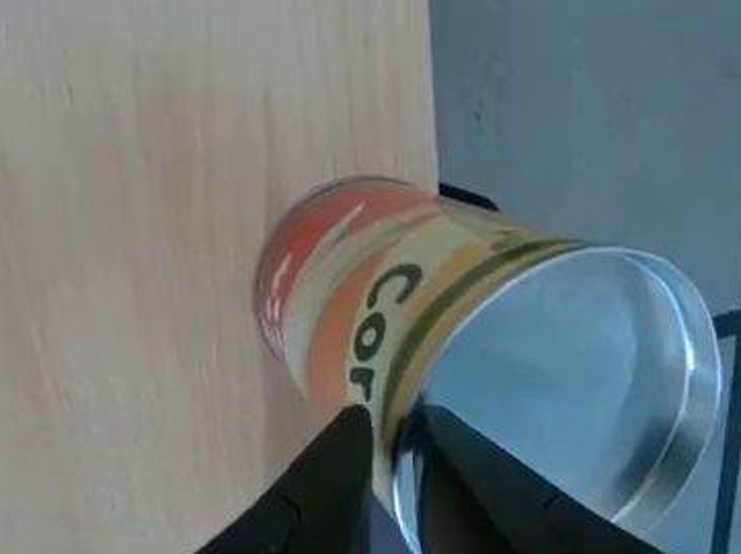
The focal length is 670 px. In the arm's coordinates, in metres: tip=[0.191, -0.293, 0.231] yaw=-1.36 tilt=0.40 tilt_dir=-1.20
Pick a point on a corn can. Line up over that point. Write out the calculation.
Corn can: at (487, 341)
Going straight down, the gripper lands at: (317, 367)
Offset right in the image ≈ 0.022 m
Offset up in the image ≈ 0.012 m
Image right, in the arm's axes = (cos(yaw), sin(yaw)) = (cos(-1.36), sin(-1.36)) = (0.209, -0.978)
Image up, in the arm's axes = (-sin(yaw), cos(yaw)) = (0.978, 0.209)
Move = offset right * image right + offset up * image up = 0.022 * (0.209, -0.978) + 0.012 * (0.978, 0.209) = (0.016, -0.019) m
Target = tip + move = (0.191, -0.293) + (0.016, -0.019) = (0.207, -0.312) m
Length of the move = sqrt(0.016^2 + (-0.019)^2) = 0.025 m
Lined up already (within 0.02 m)? 0.025 >= 0.02, so no
